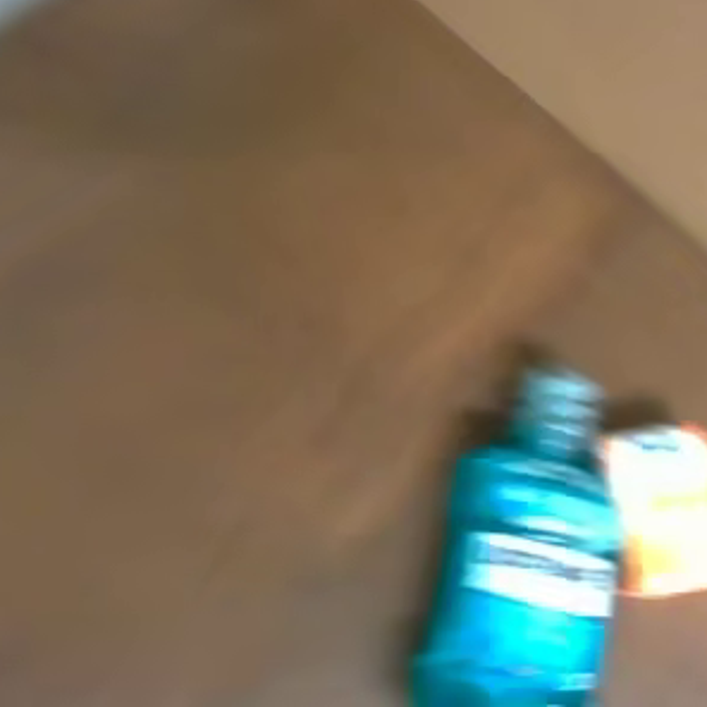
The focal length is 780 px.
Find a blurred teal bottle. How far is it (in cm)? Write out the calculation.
Pixel: (526, 567)
Edges: (445, 531), (617, 561)
Apparent size = √((617 − 445)² + (561 − 531)²) = 175 px
True size ≈ 8.0 cm
Depth = focal length × true size ÷ apparent size = 780 × 8.0 ÷ 175 = 35.7 cm
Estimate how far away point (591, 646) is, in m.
0.34
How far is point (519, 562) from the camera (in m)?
0.35
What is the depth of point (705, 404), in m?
0.40
